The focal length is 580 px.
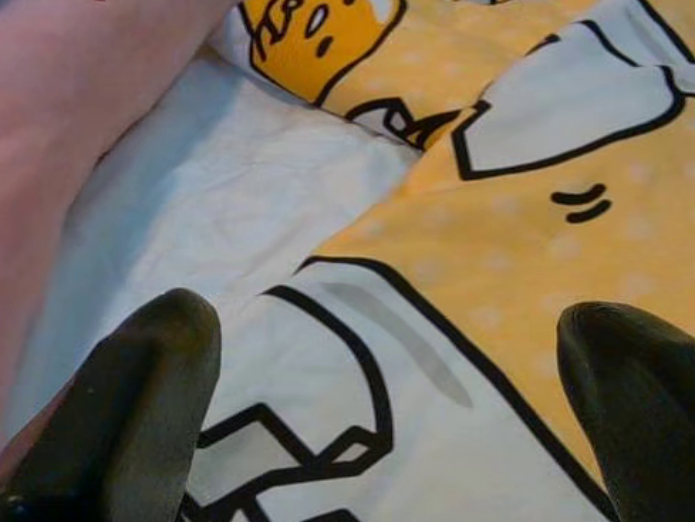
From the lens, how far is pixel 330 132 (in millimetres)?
338

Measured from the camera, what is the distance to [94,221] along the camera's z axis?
0.292m

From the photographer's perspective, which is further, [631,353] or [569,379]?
[569,379]

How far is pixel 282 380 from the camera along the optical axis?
0.203m

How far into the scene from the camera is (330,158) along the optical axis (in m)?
0.321

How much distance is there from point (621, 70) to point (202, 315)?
250 mm

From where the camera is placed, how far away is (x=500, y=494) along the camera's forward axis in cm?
17.8

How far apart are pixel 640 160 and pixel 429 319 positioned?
0.366 feet

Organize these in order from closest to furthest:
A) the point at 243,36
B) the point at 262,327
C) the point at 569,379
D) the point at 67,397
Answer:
1. the point at 67,397
2. the point at 569,379
3. the point at 262,327
4. the point at 243,36

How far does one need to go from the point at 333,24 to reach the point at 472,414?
26.4cm

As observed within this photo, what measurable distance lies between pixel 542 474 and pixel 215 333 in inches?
5.01

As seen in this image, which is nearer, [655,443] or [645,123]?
[655,443]

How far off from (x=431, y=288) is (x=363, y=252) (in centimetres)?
3.2

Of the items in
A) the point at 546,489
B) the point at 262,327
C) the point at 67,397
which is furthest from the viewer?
the point at 262,327

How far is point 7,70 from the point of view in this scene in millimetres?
232

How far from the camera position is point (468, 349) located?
0.665ft

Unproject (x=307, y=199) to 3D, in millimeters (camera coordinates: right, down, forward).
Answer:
(-20, -31, 296)

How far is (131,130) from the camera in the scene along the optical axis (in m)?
0.340

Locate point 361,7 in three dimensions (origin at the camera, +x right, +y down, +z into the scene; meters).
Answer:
(0.009, -0.158, 0.359)

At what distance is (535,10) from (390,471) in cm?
29.4

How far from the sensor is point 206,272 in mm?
266

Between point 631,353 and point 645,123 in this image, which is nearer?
point 631,353

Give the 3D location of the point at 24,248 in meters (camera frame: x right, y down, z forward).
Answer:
(-0.123, -0.005, 0.218)
